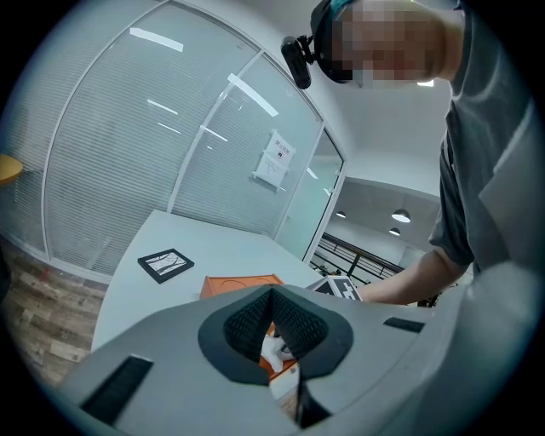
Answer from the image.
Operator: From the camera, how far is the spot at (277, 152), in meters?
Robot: 1.138 meters
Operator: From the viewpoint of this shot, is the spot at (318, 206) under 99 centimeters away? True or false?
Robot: False
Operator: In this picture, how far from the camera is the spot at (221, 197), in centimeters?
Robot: 97.7 centimeters
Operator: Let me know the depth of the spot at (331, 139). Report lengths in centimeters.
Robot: 162.9 centimeters
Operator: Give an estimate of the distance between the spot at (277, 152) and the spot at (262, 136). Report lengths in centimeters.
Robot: 20.4 centimeters
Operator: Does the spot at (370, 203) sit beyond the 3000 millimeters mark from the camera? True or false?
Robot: True
